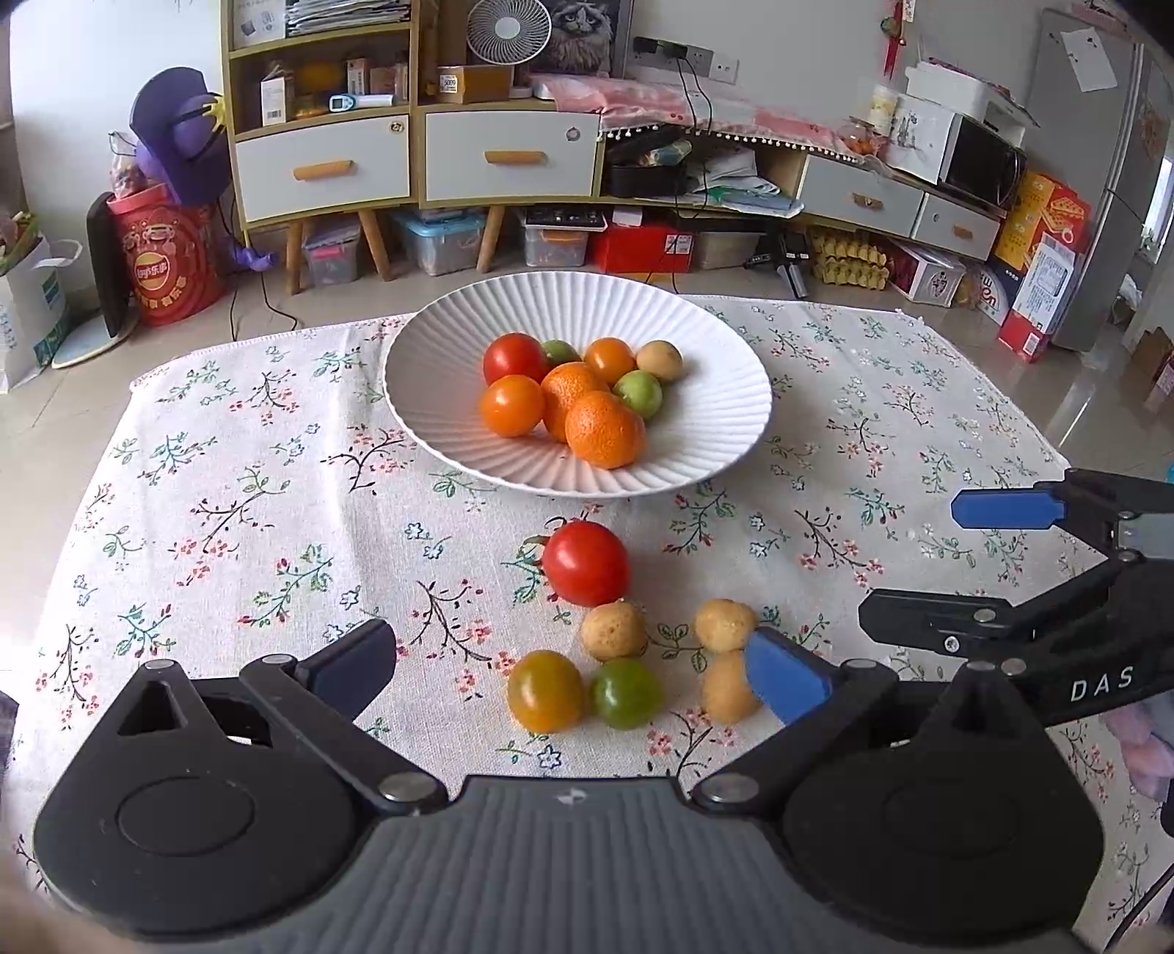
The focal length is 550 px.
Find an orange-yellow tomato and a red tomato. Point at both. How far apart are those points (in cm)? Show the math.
Orange-yellow tomato: at (545, 690), depth ≈ 17.8 cm
Red tomato: at (585, 563), depth ≈ 20.9 cm
Difference across the image ≈ 4.3 cm
Depth difference = 20.9 - 17.8 = 3.1 cm
Distance = √(difference across the image² + depth difference²) = √(4.3² + 3.1²) = 5.3 cm
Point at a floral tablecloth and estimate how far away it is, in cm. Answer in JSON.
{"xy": [219, 478], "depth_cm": 25.7}
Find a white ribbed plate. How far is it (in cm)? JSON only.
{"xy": [704, 434], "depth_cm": 26.7}
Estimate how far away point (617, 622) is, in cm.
19.8
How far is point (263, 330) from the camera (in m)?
0.943
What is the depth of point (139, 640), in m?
0.187
